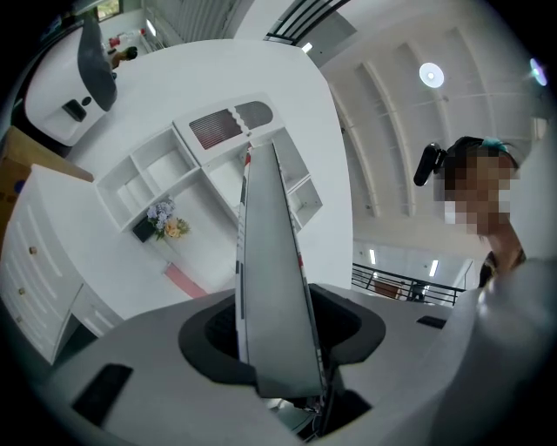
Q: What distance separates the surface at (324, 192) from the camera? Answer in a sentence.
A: From the viewpoint of this photo, the surface at (324, 192) is 410 mm away.
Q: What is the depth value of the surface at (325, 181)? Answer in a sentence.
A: The camera sees the surface at (325, 181) at a depth of 374 mm.
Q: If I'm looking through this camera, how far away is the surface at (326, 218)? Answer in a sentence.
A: The camera's distance to the surface at (326, 218) comes out to 443 mm.
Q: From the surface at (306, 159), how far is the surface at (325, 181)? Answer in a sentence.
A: A straight line from the surface at (306, 159) to the surface at (325, 181) would be 87 mm long.
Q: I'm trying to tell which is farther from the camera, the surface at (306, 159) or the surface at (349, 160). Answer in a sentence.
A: Given the surface at (306, 159) and the surface at (349, 160), the farther one from the lens is the surface at (349, 160).
